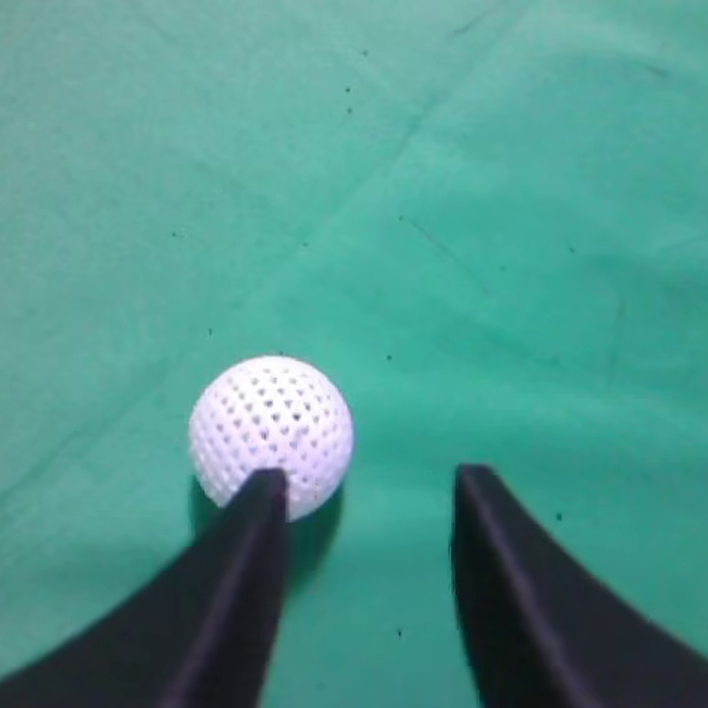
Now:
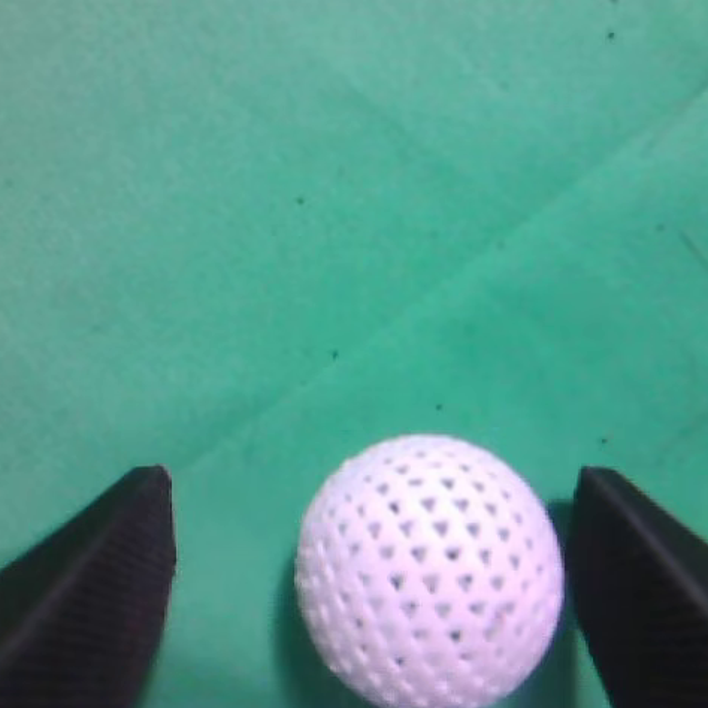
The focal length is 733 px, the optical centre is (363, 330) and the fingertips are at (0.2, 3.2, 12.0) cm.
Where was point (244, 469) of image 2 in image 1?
[159, 411]
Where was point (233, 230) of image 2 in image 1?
[134, 259]
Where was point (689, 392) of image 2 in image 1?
[436, 318]
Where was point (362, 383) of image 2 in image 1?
[229, 345]
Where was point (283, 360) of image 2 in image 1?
[177, 337]
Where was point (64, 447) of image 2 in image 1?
[37, 414]
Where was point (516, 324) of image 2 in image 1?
[321, 292]
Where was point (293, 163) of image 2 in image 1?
[167, 212]
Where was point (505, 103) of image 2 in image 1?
[294, 159]
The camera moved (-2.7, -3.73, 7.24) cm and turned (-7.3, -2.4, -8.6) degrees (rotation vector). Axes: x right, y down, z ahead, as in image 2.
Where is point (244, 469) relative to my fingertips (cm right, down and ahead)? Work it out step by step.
Match in image 1: (159, 411)
Lens distortion: small
Corrected for the turn = (159, 411) rotated by (7.3, 2.4, 8.6) degrees = (190, 289)
Parallax in y = 289 - 469 = -180 px
Pixels from centre = 289 - 330 = -41 px
Depth = (focal length * move down - pixels from centre * move ahead) / parallax = (733 * (-3.73) - (-41) * 7.24) / (-180) = (-2734.09 - (-296.84)) / (-180) = -2437.25 / (-180) = 13.5 cm
Right of the camera = (x - centre x) * depth / focal length = (244 - 363) * 13.5 / 733 = -2.2 cm
Down from the camera = (y - centre y) * depth / focal length = (469 - 330) * 13.5 / 733 = 2.6 cm
Offset = (right, down, depth) - fingertips = (-2.2, 2.6, 13.5) - (0.2, 3.2, 12.0) = (-2.4, -0.6, 1.5) cm
Would the fingertips close on that exact spot? no
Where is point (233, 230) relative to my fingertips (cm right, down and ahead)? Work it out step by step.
Match in image 1: (134, 259)
Lens distortion: small
Corrected for the turn = (134, 259) rotated by (7.3, 2.4, 8.6) degrees = (183, 133)
Parallax in y = 133 - 230 = -97 px
Pixels from centre = 133 - 330 = -197 px
Depth = (focal length * move down - pixels from centre * move ahead) / parallax = (733 * (-3.73) - (-197) * 7.24) / (-97) = (-2734.09 - (-1426.28)) / (-97) = -1307.81 / (-97) = 13.5 cm
Right of the camera = (x - centre x) * depth / focal length = (233 - 363) * 13.5 / 733 = -2.4 cm
Down from the camera = (y - centre y) * depth / focal length = (230 - 330) * 13.5 / 733 = -1.8 cm
Offset = (right, down, depth) - fingertips = (-2.4, -1.8, 13.5) - (0.2, 3.2, 12.0) = (-2.6, -5.0, 1.5) cm
Would the fingertips close on that exact spot? no
